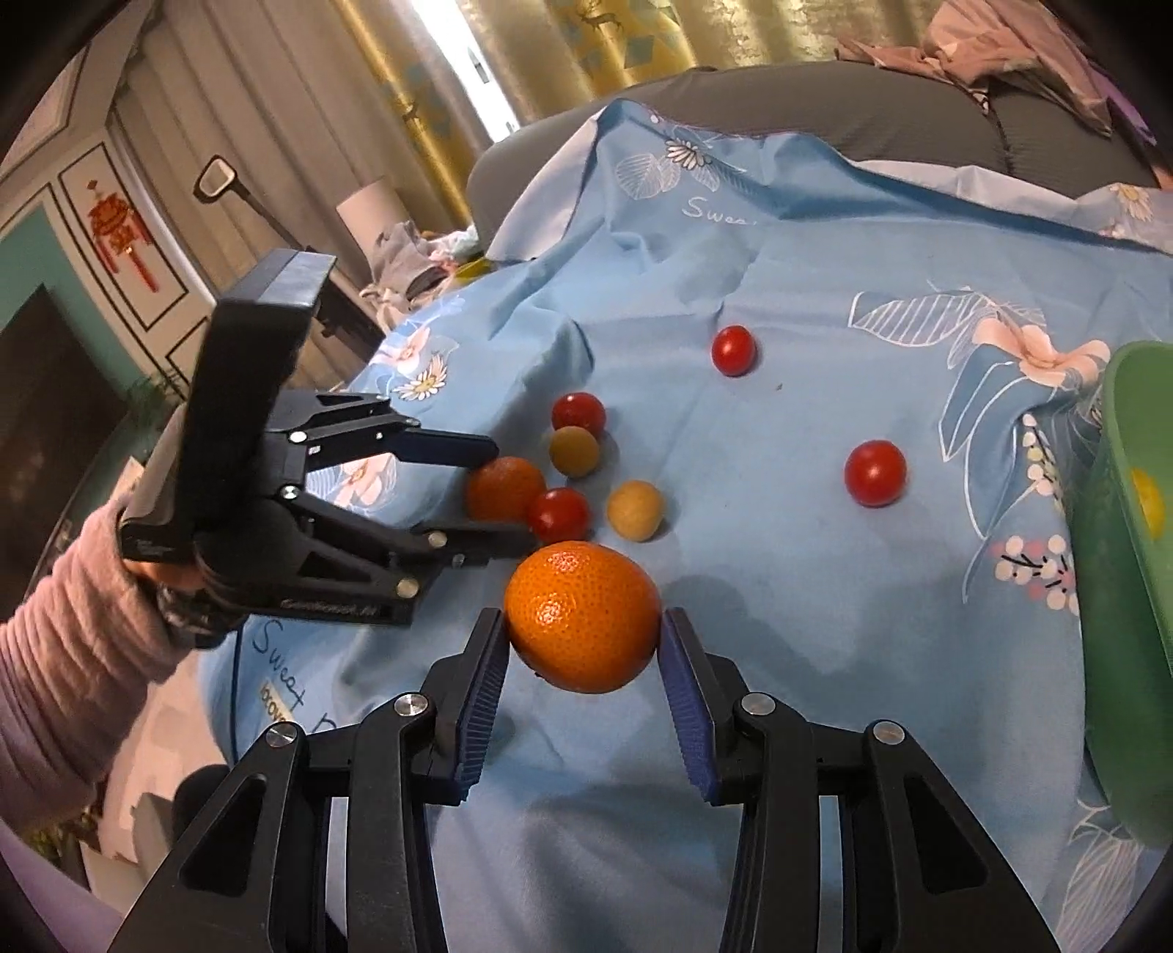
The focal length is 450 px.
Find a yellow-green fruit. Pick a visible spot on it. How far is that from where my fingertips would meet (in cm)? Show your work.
Where the fingertips would meet: at (587, 627), depth ≈ 12.9 cm
Yellow-green fruit: at (637, 504), depth ≈ 19.3 cm
Forward = object depth - fingertip depth = 19.3 - 12.9 = 6.4 cm
Right of the fingertips ≈ 2.2 cm
Down from the fingertips ≈ -3.6 cm
Total distance = √(forward² + right² + down²) = √(6.4² + 2.2² + (-3.6)²) = 7.7 cm
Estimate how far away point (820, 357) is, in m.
0.226
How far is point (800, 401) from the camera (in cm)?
21.9
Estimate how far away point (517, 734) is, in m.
0.160
